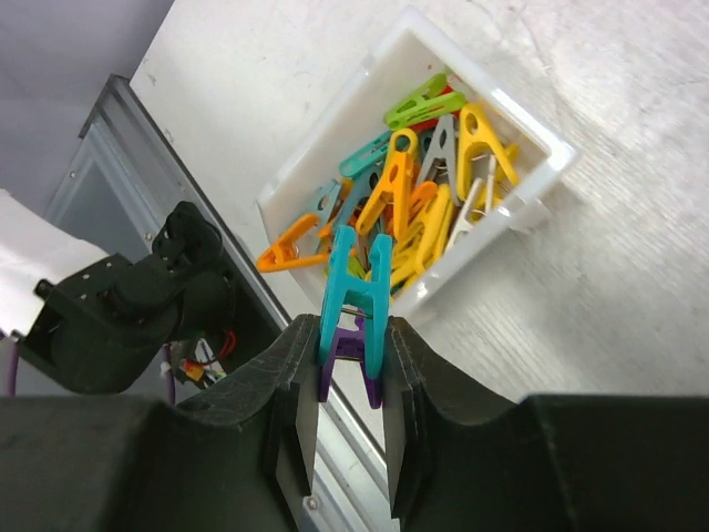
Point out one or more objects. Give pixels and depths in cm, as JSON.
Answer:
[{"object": "teal clip", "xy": [355, 289], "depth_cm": 13.1}, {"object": "purple clip", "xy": [352, 357], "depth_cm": 13.6}, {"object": "clip box", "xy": [532, 132], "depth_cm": 19.6}]

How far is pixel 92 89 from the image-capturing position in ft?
1.554

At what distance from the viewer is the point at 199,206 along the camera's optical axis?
16.41 inches

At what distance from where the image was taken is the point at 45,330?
0.274 meters

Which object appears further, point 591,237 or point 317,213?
point 317,213

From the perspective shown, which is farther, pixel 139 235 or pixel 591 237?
pixel 139 235

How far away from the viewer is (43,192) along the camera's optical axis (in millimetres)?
532

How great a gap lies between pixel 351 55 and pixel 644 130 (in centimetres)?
20.5

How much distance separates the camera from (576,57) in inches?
10.02

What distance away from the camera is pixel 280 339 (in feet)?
0.377

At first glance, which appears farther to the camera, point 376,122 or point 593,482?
point 376,122

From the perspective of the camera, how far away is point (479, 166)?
261 millimetres

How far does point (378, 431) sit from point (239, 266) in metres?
0.183

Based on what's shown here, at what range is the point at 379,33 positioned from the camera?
12.57 inches

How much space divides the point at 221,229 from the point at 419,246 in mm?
216

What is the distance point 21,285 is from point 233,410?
0.269 meters

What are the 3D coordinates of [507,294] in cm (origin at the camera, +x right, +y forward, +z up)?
(9.8, 27.4, -1.9)

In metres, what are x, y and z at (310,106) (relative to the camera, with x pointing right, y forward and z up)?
(-0.033, 0.350, 0.127)
